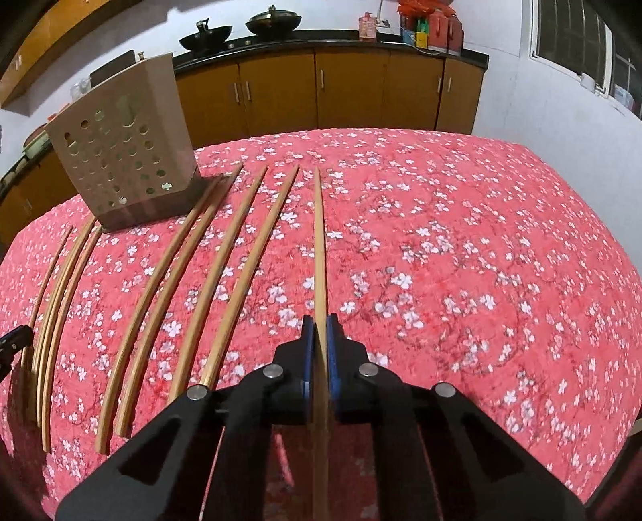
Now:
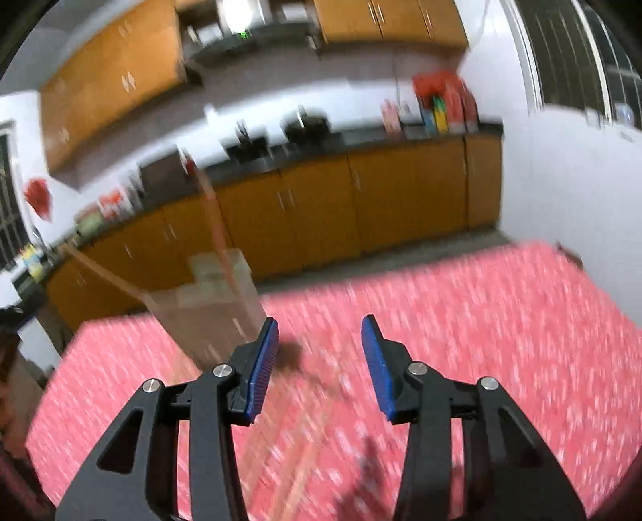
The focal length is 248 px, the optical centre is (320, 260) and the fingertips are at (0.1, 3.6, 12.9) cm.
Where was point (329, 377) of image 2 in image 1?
[264, 212]
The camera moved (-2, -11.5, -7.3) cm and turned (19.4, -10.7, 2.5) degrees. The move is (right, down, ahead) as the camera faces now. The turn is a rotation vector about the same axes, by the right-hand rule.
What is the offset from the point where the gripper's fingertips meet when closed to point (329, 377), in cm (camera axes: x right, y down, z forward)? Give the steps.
Match in image 1: (264, 212)
Lens distortion: too large to triangulate
Depth by eye ≈ 28.2 cm
Right of the camera ≈ 1.1 cm
Down from the camera ≈ 14.5 cm
Offset = (right, down, depth) - fingertips = (1.1, 14.5, 28.2) - (0.1, 3.6, 12.9) = (1.0, 10.9, 15.3) cm
Between the fingers? no
